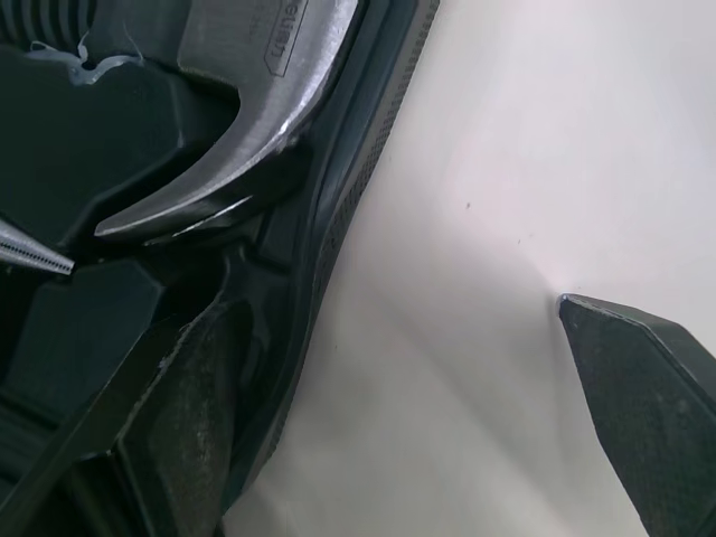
[request] Estimate depth: the point at (125, 180).
1) 1.9 inches 2) 3.7 inches
[reply] 2) 3.7 inches
[request] Give me the range from the camera to the point at (639, 499).
1) 1.5 inches 2) 2.8 inches
[reply] 2) 2.8 inches
[request] Distance of the point at (468, 97) from the lens?
1) 2.7 inches 2) 4.3 inches 3) 7.0 inches
[reply] 2) 4.3 inches
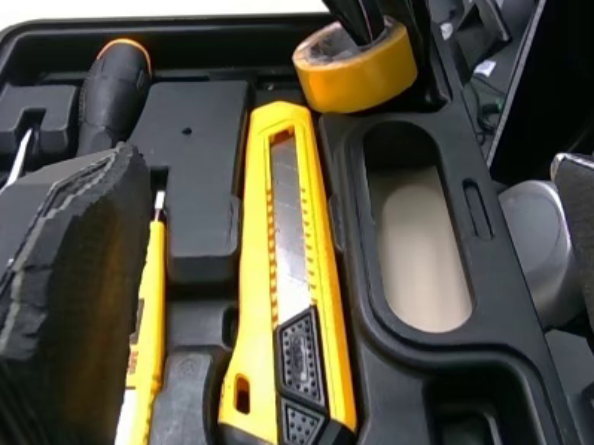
[request] Estimate depth: the point at (536, 414).
1) 5.7 inches 2) 3.3 inches 3) 1.1 inches 4) 1.9 inches
[reply] 1) 5.7 inches
[request] Give me the range from the camera to the point at (439, 349).
1) 13.4 inches 2) 6.2 inches
[reply] 2) 6.2 inches
[request] Distance of the point at (492, 29) from the lens?
1) 25.9 inches 2) 4.9 inches 3) 8.6 inches 4) 14.9 inches
[reply] 3) 8.6 inches
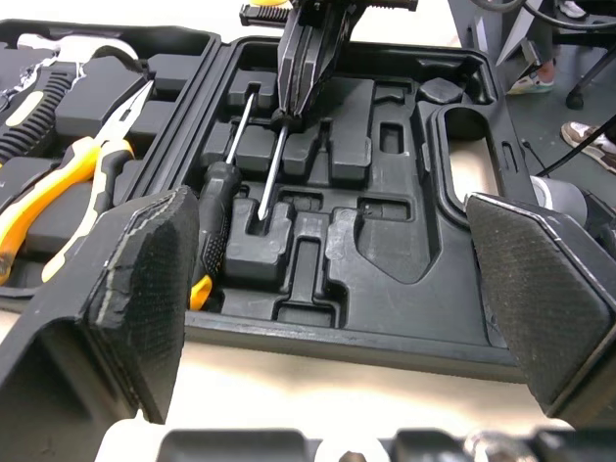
[request] Estimate depth: the point at (543, 274).
1) 6.0 inches 2) 8.8 inches 3) 4.1 inches 4) 2.8 inches
[reply] 4) 2.8 inches
[request] Give me the range from the camera to the point at (569, 228).
1) 1.4 inches 2) 0.4 inches 3) 0.7 inches 4) 2.8 inches
[reply] 4) 2.8 inches
[request] Distance of the point at (286, 284) from the lens?
1) 4.9 inches 2) 2.2 inches 3) 7.2 inches 4) 3.3 inches
[reply] 3) 7.2 inches
